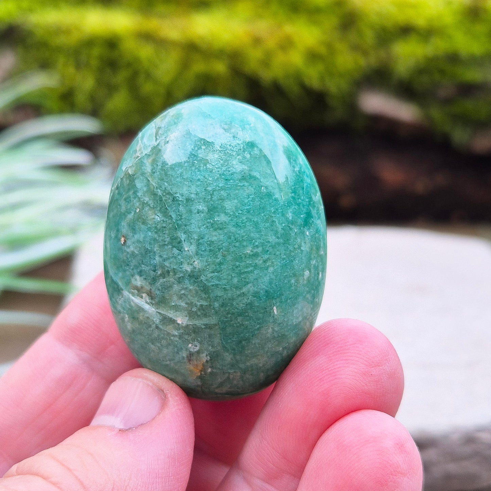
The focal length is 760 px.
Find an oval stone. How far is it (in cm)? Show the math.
Pixel: (214, 247)
Opposite edges: (212, 97), (219, 399)
Span in pixels = sqrt((219 - 212)^2 + (399 - 97)^2) = 302 px
Real span: about 5.1 cm
Distance = focal length * real span / span in pixels = 760 * 5.1 / 302 = 12.8 cm
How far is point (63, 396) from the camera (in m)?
0.15
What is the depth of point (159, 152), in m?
0.13
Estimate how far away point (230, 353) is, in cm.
12.8
